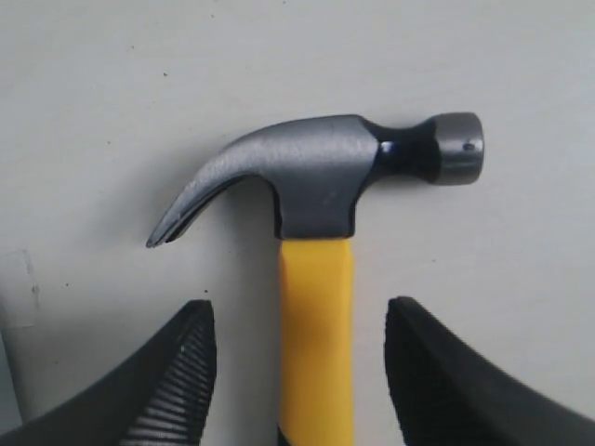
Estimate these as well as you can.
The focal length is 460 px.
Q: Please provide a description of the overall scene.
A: A claw hammer with a dark metallic head and a yellow handle lies on a pale, slightly marked surface. Two dark, ridged gripper fingers extend into view from the bottom, one on either side of the handle. Part of a grey object is visible at the lower left edge.
Q: Estimate how far from the lens the spot at pixel x=26, y=25 is. In inches, please.
A: 7.2
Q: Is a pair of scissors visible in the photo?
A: No, there is no pair of scissors visible in the photo.
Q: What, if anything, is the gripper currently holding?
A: Nothing
Q: Would you say the hammer seen at x=315, y=242 or the spot at pixel x=24, y=187 is farther from the camera?
A: spot at pixel x=24, y=187
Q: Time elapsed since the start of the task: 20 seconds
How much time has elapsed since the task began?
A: The elapsed time is 20 seconds.
Q: Based on this photo, what's the distance between the spot at pixel x=24, y=187 and the hammer seen at x=315, y=242? In inches, please.
A: 4.8
